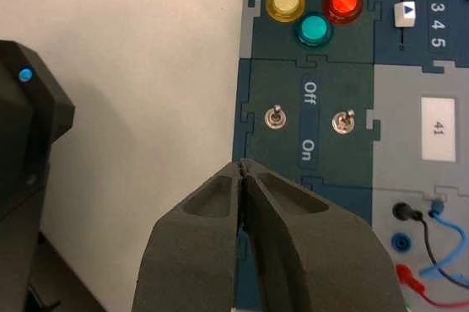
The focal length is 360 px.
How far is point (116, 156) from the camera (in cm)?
39.1
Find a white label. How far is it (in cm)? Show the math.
Pixel: (438, 106)
Edges: (437, 97), (439, 160)
Apparent span = sqrt((439 - 437)^2 + (160 - 97)^2) = 63 px
Actual span: about 4.9 cm
Distance from the camera = focal length * actual span / apparent span = 360 * 4.9 / 63 = 28.0 cm
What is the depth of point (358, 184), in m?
0.276
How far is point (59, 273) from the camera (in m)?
0.375
